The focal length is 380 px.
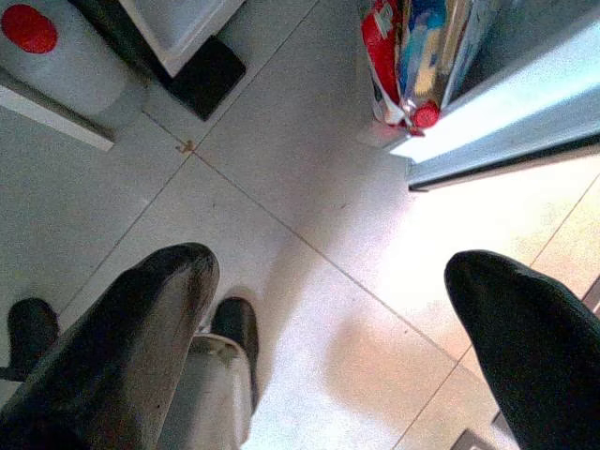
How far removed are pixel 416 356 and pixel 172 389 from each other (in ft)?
2.05

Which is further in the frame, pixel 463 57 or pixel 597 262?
pixel 597 262

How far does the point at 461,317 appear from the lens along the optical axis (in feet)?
0.32

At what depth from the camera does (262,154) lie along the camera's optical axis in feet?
2.02

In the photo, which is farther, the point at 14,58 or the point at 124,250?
the point at 124,250

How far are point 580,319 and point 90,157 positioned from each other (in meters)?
0.66

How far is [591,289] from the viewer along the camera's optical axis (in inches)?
26.60

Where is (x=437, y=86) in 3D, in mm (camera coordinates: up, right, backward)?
(112, 113, -312)

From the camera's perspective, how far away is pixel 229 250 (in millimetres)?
617

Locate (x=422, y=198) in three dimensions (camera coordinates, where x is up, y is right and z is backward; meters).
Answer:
(0.039, 0.203, -0.631)

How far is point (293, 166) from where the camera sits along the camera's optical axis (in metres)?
0.62

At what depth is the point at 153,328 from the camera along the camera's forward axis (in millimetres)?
68

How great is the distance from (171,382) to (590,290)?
2.665ft

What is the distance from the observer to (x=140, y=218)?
23.83 inches

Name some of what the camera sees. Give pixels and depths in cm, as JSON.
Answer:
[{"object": "red-capped jug", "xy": [56, 52], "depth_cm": 38.4}]

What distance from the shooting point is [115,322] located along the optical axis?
0.206 ft

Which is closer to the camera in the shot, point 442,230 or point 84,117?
point 84,117

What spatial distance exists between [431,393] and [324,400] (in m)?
0.18
